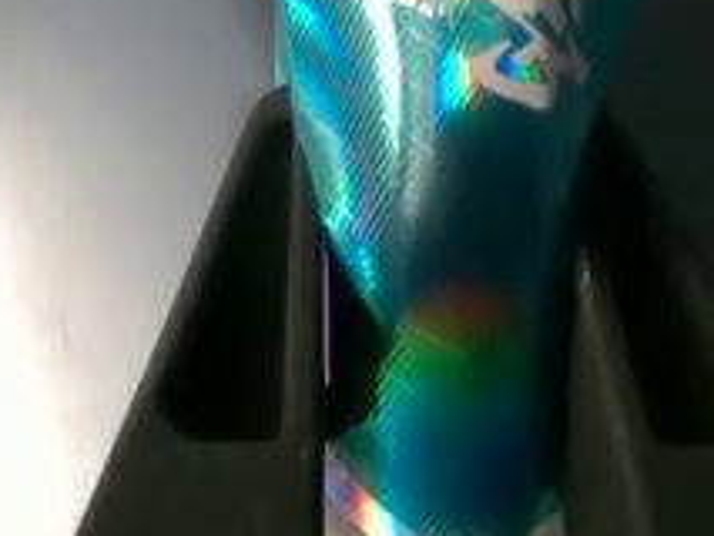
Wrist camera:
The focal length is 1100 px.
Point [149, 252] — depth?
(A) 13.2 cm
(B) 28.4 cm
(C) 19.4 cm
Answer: (C)
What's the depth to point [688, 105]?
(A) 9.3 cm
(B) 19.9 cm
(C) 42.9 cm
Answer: (B)
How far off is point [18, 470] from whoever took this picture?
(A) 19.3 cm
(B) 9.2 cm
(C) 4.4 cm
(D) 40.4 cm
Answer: (A)
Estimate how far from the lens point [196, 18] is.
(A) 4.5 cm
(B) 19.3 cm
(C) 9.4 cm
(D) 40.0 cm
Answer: (B)
